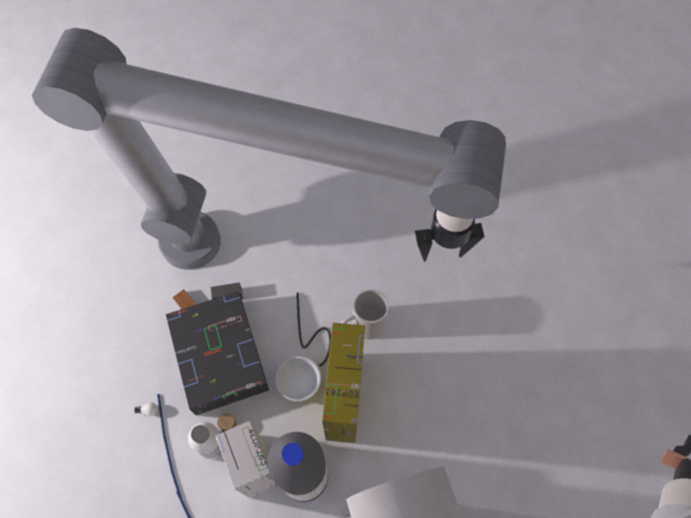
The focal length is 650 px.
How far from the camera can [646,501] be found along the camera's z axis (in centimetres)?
119.7

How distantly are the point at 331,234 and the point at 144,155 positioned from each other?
47.3cm

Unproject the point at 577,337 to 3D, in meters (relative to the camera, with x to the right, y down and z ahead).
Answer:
(0.470, 0.160, 1.326)

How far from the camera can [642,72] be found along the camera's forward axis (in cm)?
160.6

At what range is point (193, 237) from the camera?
1.326 metres

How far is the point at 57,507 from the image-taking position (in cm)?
119.3

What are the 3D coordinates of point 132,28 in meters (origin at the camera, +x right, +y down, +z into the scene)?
(-0.542, -0.586, 1.664)

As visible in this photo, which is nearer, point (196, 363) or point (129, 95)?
point (129, 95)

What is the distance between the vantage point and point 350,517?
998 millimetres

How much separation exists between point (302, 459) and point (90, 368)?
0.573 meters

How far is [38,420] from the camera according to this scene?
125.8 cm

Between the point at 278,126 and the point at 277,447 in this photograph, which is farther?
the point at 277,447

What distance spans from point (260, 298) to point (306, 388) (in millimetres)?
216

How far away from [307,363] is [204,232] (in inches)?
13.86

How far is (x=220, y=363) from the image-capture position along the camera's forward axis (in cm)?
124.2

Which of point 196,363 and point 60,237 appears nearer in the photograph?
point 196,363

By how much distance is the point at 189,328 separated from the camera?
127.1 cm
